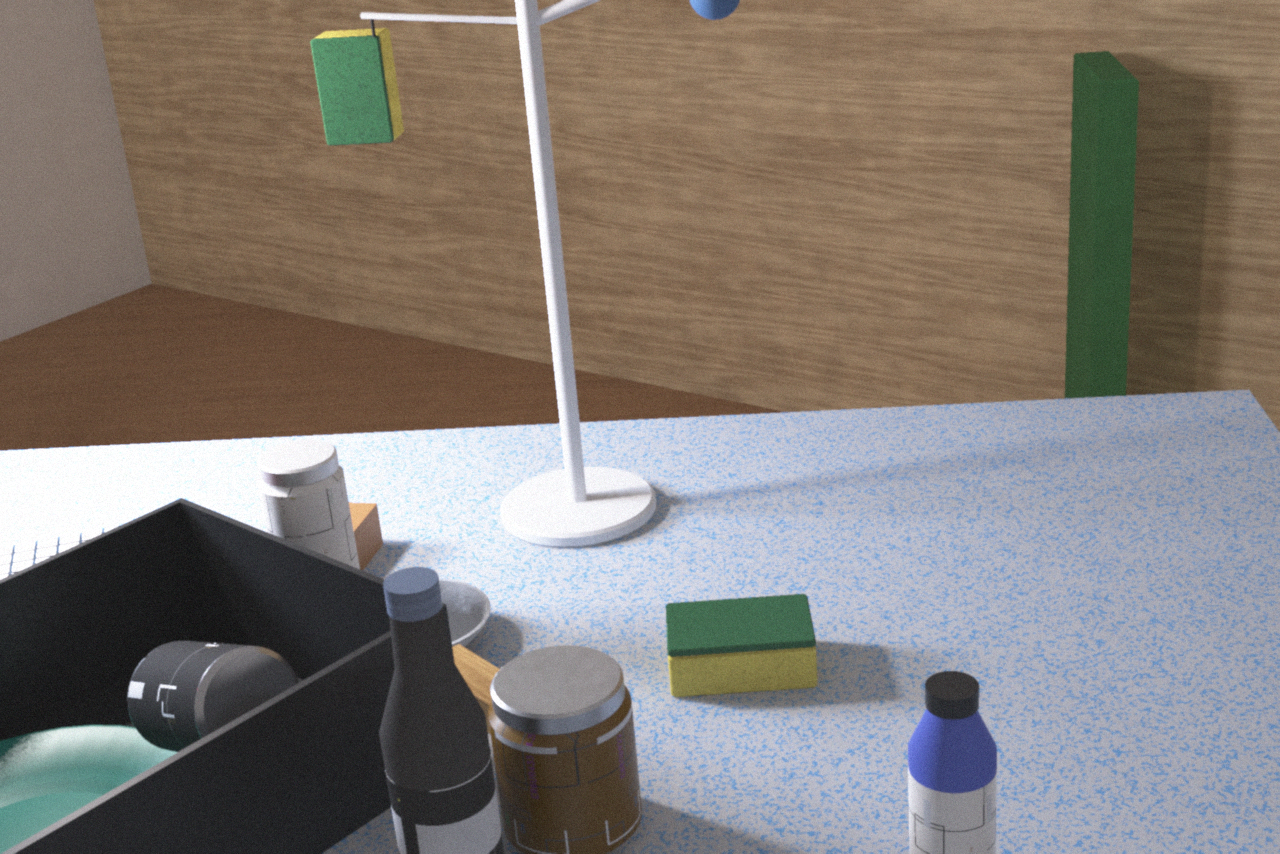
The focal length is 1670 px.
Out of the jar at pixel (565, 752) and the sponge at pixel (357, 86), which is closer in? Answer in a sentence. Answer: I'd say the jar.
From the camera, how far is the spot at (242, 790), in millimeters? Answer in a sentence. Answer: I'd estimate 1005 millimetres.
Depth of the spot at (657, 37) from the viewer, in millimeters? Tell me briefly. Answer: Around 3563 millimetres.
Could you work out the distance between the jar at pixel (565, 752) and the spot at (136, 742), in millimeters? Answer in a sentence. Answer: The distance is about 345 millimetres.
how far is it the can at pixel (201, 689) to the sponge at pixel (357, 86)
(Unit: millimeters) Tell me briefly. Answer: Straight line: 540 millimetres.
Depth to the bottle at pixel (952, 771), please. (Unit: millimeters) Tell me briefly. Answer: Roughly 935 millimetres.
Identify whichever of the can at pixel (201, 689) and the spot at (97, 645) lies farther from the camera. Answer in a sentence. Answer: The more distant is the spot at (97, 645).
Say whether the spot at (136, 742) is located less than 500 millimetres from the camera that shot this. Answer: no
